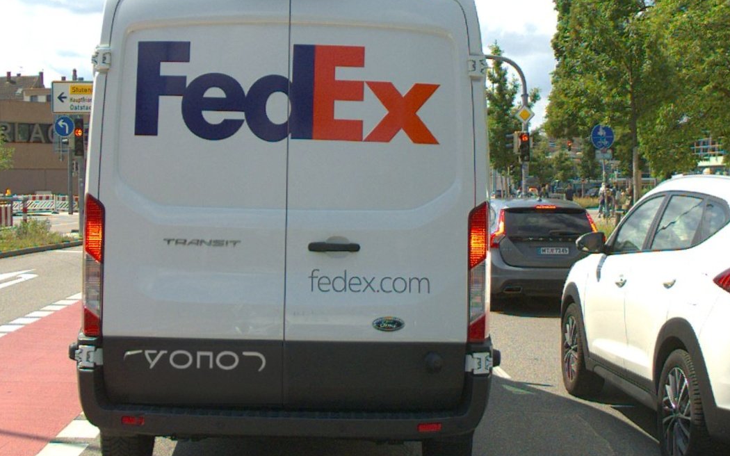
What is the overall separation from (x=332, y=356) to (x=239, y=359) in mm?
429

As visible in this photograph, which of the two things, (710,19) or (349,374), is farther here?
(710,19)

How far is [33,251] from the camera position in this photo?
82.0ft

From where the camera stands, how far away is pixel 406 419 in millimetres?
5089

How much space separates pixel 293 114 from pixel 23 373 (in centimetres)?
512

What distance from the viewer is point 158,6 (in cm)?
523

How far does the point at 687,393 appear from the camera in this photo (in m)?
6.17

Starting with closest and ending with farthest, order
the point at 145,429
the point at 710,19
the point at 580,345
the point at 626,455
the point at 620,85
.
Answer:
1. the point at 145,429
2. the point at 626,455
3. the point at 580,345
4. the point at 620,85
5. the point at 710,19

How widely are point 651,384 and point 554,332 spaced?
554 centimetres

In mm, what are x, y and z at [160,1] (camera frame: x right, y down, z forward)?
(-955, -1014, 5195)

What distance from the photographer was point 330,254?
17.0 ft

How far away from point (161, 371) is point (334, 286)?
869 millimetres

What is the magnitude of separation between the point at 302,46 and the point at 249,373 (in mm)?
1466

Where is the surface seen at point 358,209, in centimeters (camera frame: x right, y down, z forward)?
(-3, -8, 519)

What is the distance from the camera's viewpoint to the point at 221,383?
5.12 metres

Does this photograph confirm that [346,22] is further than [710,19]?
No

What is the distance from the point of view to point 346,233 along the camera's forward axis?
16.9ft

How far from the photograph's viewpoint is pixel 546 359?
35.4 ft

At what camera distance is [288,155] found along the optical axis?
5.18 m

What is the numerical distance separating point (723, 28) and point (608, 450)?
29.3m

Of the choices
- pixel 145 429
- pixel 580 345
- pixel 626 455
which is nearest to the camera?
pixel 145 429

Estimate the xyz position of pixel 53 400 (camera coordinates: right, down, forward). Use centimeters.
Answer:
(-226, 120, 813)
